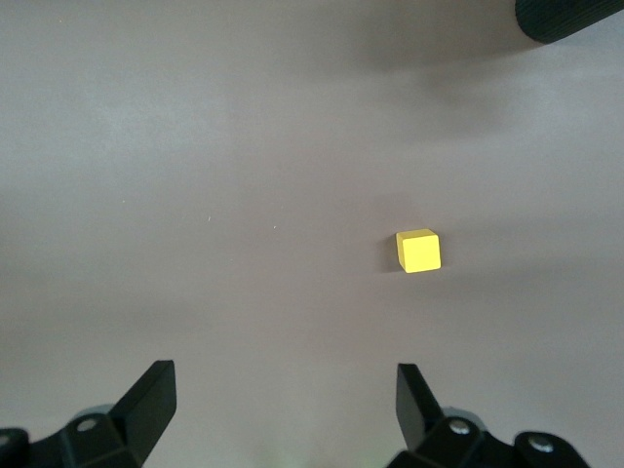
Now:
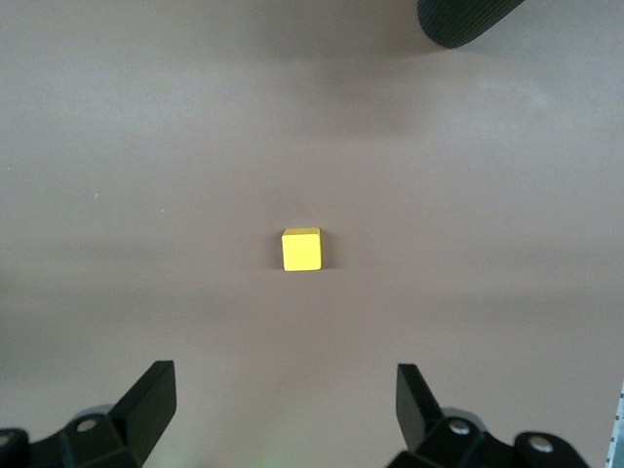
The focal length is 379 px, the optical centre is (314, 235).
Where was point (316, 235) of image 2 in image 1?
[435, 236]
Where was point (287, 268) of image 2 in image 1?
[407, 270]
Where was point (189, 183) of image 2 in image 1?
[300, 198]
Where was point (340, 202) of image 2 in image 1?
[447, 201]
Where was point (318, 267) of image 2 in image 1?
[438, 267]
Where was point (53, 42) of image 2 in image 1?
[163, 76]
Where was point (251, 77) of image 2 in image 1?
[355, 90]
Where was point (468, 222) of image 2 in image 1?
[572, 209]
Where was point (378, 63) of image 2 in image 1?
[478, 66]
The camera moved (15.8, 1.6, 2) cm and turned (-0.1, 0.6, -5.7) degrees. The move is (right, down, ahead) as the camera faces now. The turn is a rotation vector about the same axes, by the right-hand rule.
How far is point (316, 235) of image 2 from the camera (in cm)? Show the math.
Same point in image 1: (435, 236)
Lens distortion: small
Corrected for the turn = (435, 236) rotated by (0.1, -0.6, 5.7) degrees = (430, 247)
Shift in x = 430 - 316 = 114 px
Pixels from centre = 430 - 314 = 116 px
Depth = (focal length · move right - pixels from centre · move ahead) / shift = (379 · 15.8 - 116 · 2) / 114 = (5988.2 - 232) / 114 = 5756.2 / 114 = 50.5 cm
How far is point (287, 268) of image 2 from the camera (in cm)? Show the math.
Same point in image 1: (407, 270)
Lens distortion: small
Corrected for the turn = (407, 270) rotated by (0.1, -0.6, 5.7) degrees = (399, 278)
Shift in x = 399 - 287 = 112 px
Pixels from centre = 399 - 314 = 85 px
Depth = (focal length · move right - pixels from centre · move ahead) / shift = (379 · 15.8 - 85 · 2) / 112 = (5988.2 - 170) / 112 = 5818.2 / 112 = 51.9 cm
